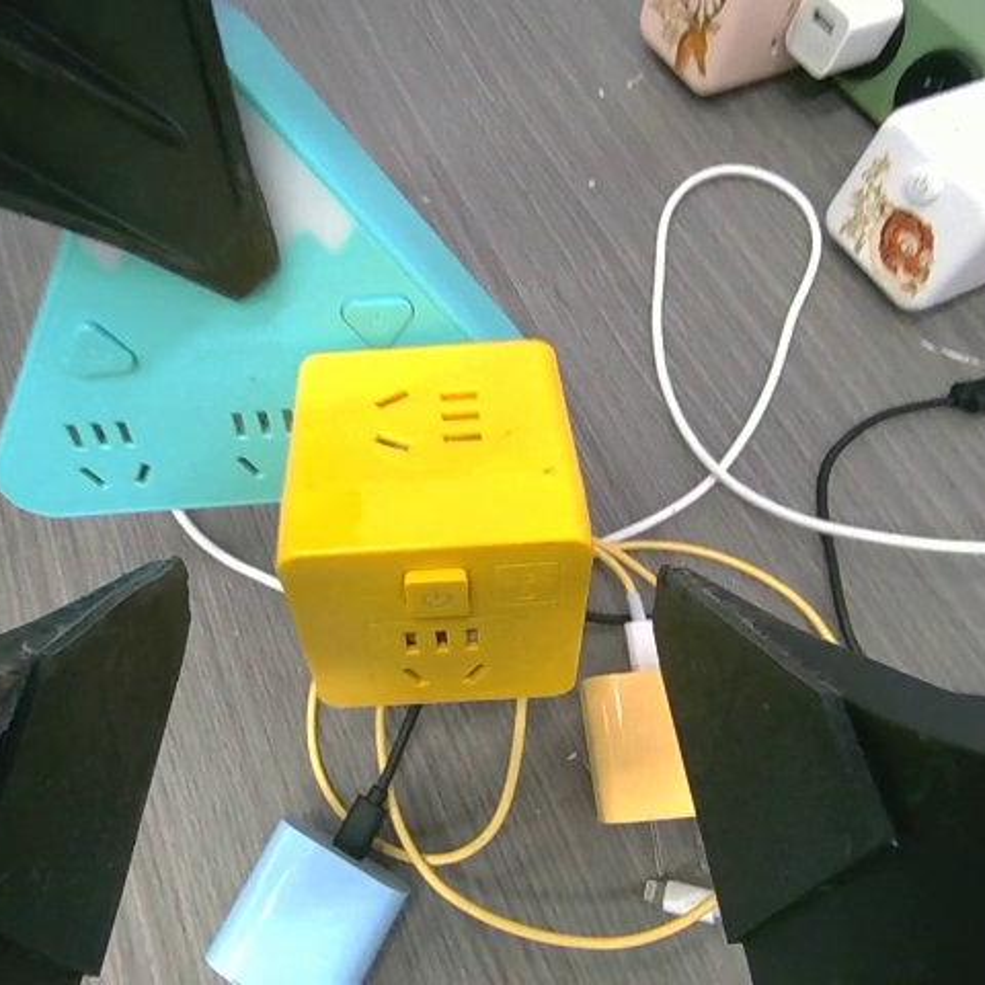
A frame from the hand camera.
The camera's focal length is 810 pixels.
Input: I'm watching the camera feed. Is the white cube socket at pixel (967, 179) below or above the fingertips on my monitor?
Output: Above.
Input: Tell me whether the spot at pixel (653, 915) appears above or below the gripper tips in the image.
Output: Below.
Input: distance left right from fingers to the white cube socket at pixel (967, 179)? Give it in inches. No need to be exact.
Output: Right: 7 inches.
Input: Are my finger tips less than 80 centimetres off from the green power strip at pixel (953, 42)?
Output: Yes.
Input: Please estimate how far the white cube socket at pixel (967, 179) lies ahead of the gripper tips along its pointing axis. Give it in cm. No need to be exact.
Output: 17 centimetres.
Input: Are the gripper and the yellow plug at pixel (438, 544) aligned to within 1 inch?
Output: Yes.
